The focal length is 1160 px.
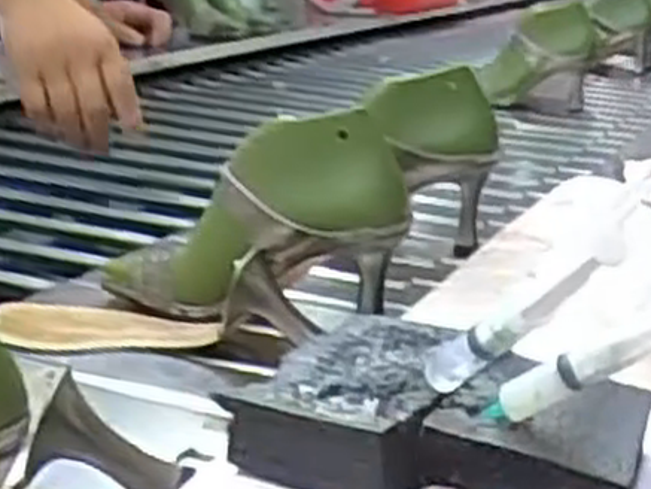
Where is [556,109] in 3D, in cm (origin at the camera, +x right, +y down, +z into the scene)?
(34.7, -20.3, 172.1)

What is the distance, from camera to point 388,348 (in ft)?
1.82

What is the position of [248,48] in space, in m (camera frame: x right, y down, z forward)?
(-0.122, -0.322, 1.974)

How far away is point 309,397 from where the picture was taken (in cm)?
49.6

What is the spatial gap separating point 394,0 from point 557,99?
1068 mm

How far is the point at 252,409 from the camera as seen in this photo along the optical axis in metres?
0.48

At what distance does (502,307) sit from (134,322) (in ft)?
0.82

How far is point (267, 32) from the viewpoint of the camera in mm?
2049

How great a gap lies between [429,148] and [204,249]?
0.824 feet

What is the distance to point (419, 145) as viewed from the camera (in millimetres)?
945

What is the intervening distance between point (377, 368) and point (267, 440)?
7.2 cm

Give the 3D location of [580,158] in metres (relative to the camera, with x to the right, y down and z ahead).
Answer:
(0.302, -0.102, 1.353)

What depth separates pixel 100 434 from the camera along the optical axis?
0.55m

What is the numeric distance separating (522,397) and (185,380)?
303mm

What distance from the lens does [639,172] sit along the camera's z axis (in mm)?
1000

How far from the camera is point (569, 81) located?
171.2cm

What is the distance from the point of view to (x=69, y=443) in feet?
1.80
